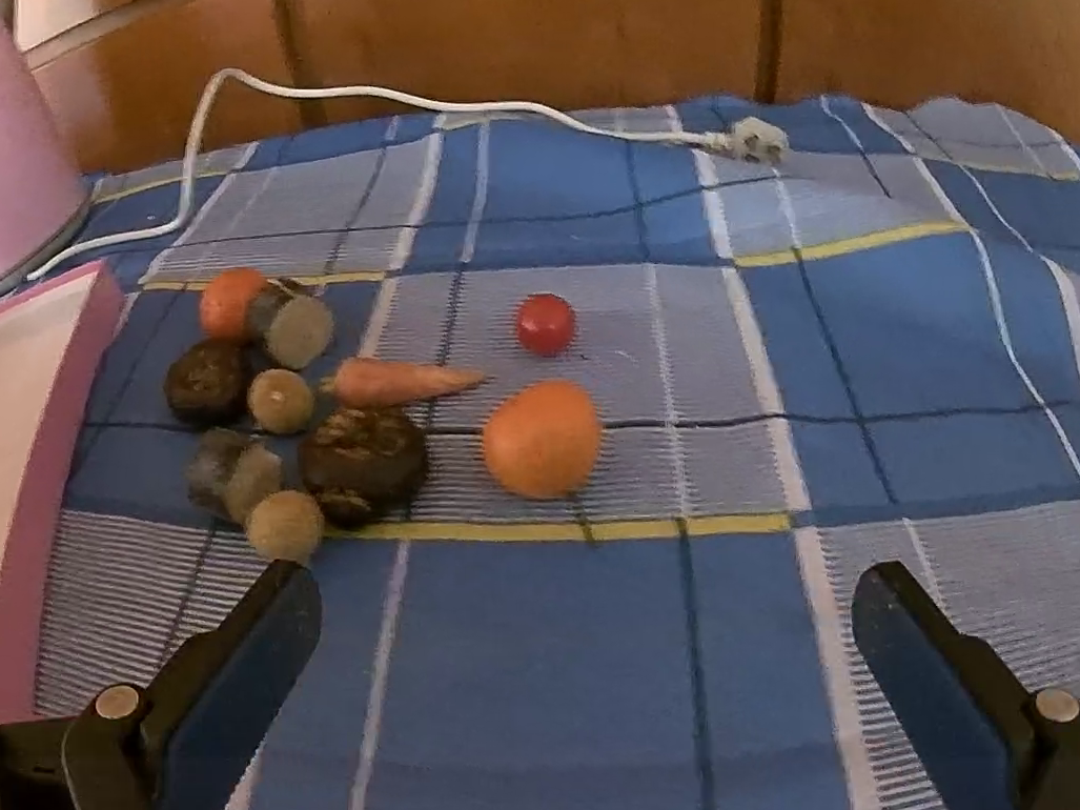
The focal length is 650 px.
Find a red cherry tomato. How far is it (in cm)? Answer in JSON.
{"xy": [544, 315], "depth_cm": 26.3}
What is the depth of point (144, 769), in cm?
5.1
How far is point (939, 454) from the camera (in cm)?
22.0
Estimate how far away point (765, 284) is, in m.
0.300
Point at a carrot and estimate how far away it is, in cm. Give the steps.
Pixel: (363, 381)
Opposite edges: (331, 378), (457, 392)
Apparent size = sqrt((457 - 331)^2 + (392 - 378)^2) = 127 px
Physical size: about 5.1 cm
Depth = focal length * physical size / apparent size = 650 * 5.1 / 127 = 26.1 cm
